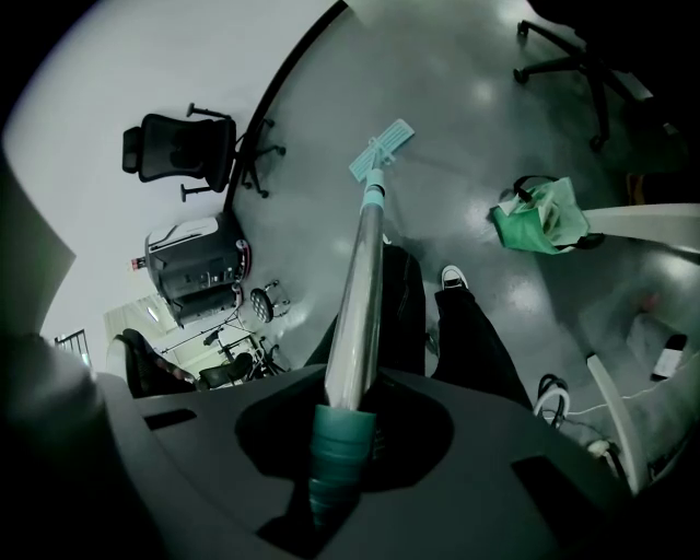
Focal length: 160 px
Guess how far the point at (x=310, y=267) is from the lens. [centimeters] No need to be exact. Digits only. 118
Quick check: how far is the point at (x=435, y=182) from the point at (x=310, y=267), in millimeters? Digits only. 936
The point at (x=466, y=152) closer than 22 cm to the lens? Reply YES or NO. NO
